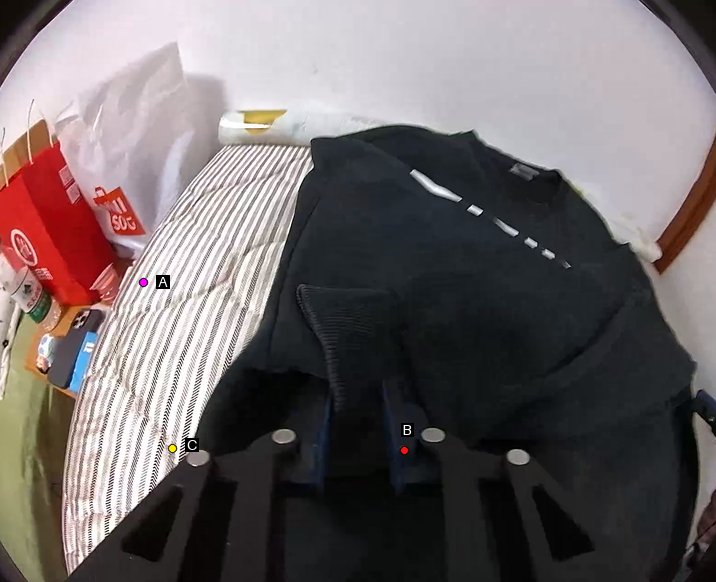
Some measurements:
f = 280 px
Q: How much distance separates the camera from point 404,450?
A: approx. 70 mm
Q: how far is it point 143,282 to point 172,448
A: approx. 130 mm
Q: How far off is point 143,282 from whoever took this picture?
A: approx. 174 mm
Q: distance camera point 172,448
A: approx. 113 mm
